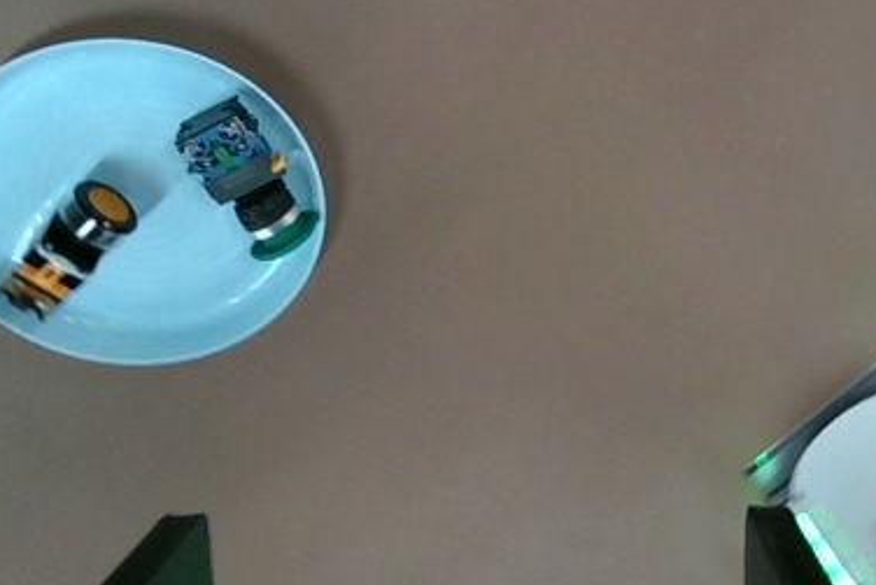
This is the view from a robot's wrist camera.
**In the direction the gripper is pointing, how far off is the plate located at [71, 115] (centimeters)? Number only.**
28.0

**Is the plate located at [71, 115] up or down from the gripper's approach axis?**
up

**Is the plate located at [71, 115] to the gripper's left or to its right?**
left

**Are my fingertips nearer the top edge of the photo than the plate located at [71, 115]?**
no

